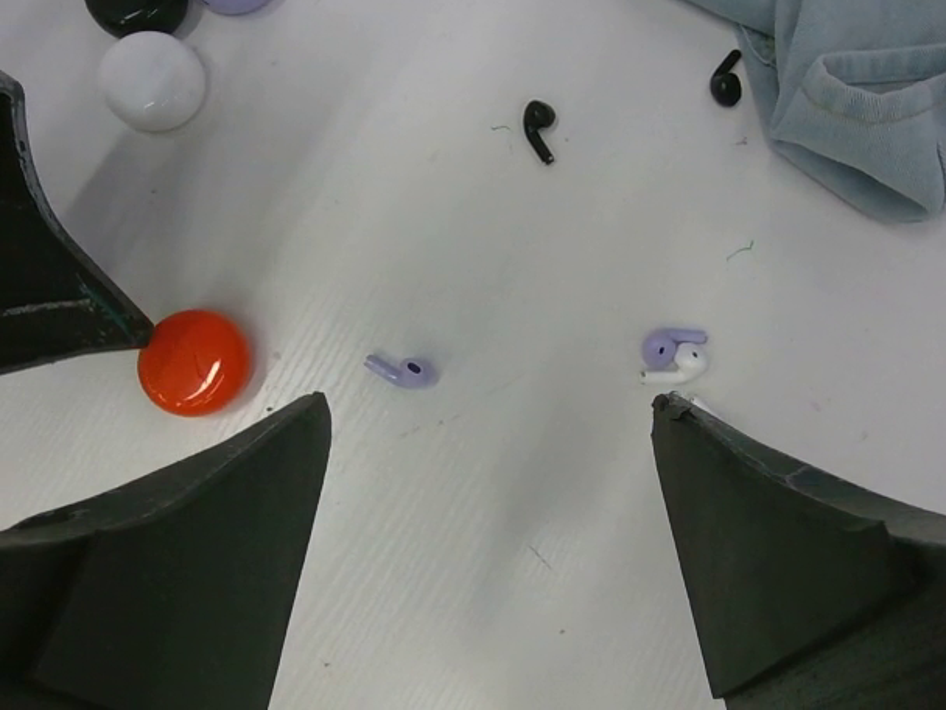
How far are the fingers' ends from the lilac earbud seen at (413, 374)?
13.1 cm
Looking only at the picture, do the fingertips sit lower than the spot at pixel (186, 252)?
yes
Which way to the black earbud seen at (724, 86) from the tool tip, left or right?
right
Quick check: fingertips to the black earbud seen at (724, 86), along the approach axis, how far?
21.1 cm
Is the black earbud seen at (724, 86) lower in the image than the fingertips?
no
